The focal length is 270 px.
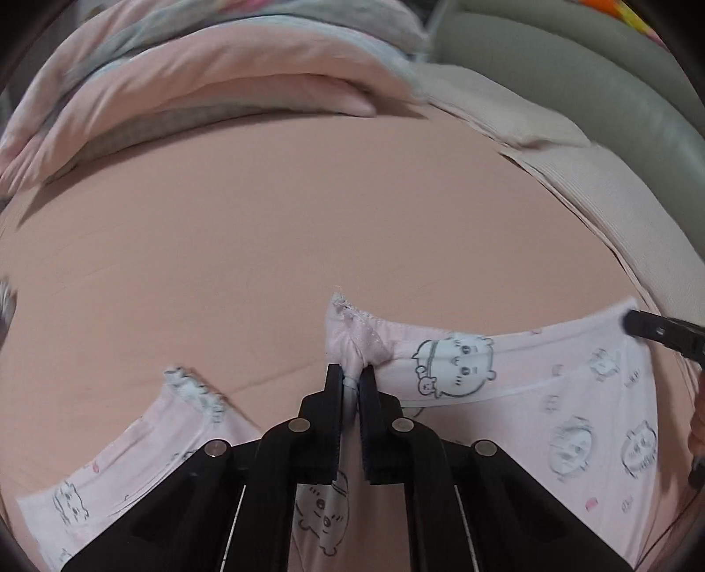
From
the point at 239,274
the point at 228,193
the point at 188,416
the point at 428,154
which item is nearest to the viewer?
the point at 188,416

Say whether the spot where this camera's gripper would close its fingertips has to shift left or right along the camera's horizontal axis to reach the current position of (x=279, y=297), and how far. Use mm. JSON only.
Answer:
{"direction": "left", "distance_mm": 46}

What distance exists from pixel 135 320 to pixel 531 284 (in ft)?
1.044

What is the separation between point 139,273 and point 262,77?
1.059ft

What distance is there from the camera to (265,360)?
5.87 inches

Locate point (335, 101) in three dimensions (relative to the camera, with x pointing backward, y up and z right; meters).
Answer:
(-0.349, 0.318, -0.022)

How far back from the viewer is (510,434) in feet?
0.431

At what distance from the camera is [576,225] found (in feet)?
0.878

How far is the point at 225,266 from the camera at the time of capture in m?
0.184

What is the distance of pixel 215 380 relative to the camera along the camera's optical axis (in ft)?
0.457

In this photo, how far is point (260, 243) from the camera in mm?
198

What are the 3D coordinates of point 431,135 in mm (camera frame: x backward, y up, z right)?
(-350, 256, 126)

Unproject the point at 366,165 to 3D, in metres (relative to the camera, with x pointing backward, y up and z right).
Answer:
(-0.274, 0.150, 0.019)

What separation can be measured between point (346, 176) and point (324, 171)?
0.95 inches

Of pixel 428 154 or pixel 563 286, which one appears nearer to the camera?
pixel 563 286

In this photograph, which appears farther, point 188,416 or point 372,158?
point 372,158

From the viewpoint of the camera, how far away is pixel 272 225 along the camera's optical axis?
21.0 cm

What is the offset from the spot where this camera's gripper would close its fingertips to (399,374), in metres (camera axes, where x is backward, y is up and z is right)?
(-0.014, -0.006, 0.028)

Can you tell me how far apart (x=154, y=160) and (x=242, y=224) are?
25.4 cm

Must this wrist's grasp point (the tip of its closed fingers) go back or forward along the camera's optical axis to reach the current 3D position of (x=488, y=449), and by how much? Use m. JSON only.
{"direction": "back", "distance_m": 0.066}

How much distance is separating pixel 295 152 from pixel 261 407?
0.910 ft

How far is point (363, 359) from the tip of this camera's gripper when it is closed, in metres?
0.011

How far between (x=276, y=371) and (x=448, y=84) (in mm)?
738

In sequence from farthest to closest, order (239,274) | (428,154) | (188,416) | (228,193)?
(428,154) > (228,193) > (239,274) > (188,416)

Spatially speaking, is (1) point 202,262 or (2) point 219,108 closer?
(1) point 202,262

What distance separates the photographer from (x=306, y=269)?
0.187 metres

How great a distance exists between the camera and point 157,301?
0.164 meters
